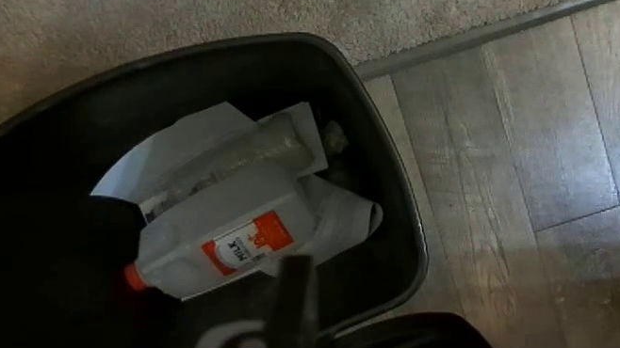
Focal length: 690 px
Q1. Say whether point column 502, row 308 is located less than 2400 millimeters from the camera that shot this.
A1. yes

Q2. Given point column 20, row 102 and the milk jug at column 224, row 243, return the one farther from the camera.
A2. point column 20, row 102

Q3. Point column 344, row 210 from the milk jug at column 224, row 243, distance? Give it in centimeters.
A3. 15.6 centimeters

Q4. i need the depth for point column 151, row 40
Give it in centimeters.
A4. 113.6 centimeters

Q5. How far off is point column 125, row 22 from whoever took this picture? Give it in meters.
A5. 1.136 meters

